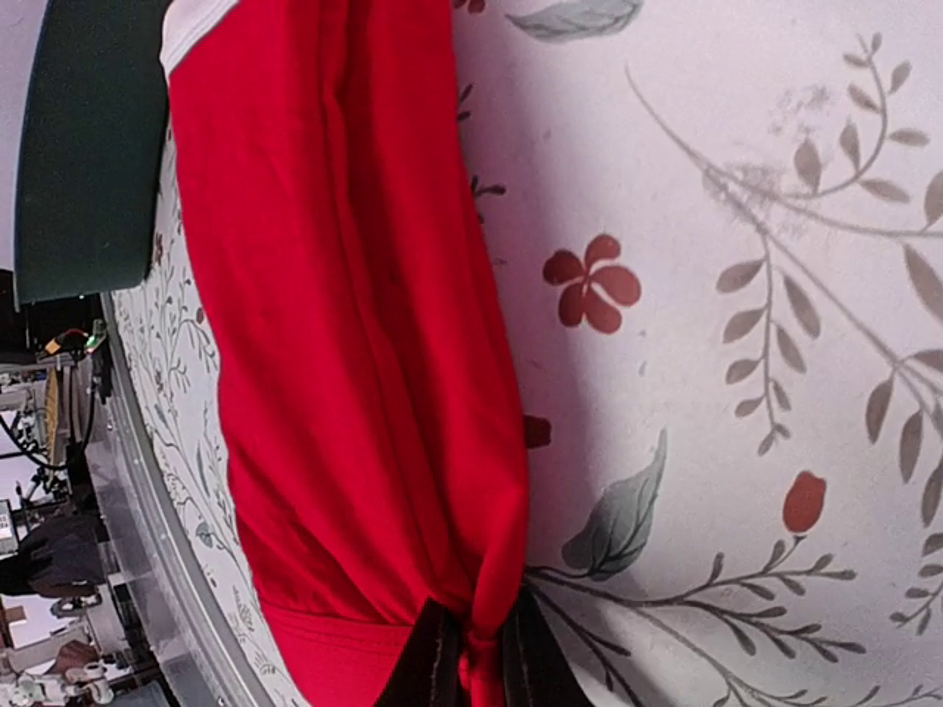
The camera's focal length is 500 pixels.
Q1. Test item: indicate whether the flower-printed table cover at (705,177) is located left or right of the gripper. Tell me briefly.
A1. The flower-printed table cover at (705,177)? right.

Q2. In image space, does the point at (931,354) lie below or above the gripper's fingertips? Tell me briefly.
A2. In the shot, the point at (931,354) is above the gripper's fingertips.

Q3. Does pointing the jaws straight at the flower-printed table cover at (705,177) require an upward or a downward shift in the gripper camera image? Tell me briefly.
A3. Direction: up.

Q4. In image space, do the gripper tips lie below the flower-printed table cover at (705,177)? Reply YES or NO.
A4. YES.

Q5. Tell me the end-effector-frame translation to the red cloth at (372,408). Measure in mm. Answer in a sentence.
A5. Move the gripper 18 mm to the left, 44 mm up and 7 mm forward.

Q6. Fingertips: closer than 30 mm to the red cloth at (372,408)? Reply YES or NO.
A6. NO

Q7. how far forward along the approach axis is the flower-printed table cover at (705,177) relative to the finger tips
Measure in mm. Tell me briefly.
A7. Looks like 8 mm.

